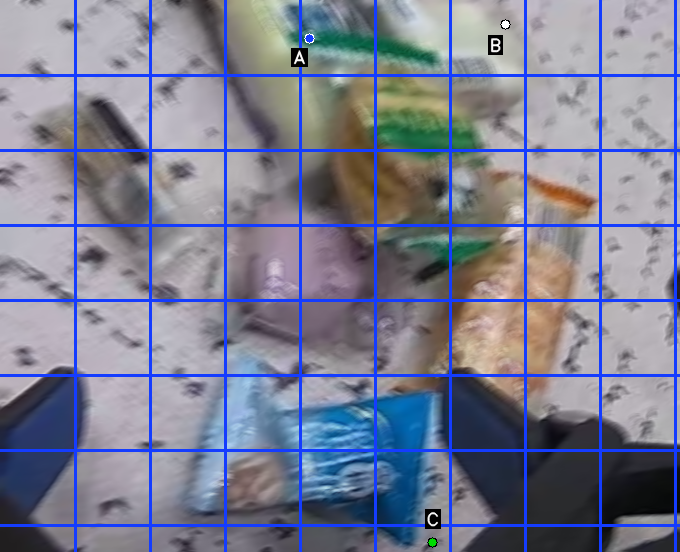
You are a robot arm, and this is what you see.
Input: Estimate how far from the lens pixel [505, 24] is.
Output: Roughly 0.279 m.
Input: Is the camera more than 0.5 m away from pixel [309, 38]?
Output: Nope.
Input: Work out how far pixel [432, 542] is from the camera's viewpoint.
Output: Roughly 0.207 m.
